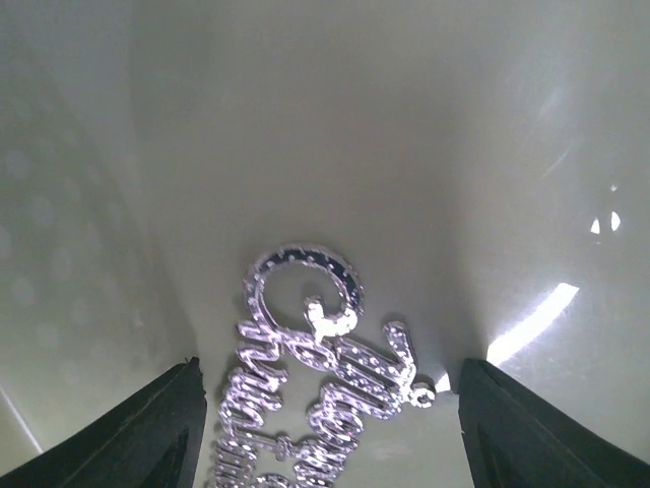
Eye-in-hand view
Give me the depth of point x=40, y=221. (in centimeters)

8.8cm

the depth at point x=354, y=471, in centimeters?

11.2cm

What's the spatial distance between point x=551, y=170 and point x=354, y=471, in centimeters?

9.3cm

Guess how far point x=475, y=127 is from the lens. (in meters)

0.074m

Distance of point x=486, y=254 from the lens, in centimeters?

8.4cm

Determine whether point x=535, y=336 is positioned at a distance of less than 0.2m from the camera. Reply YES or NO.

YES

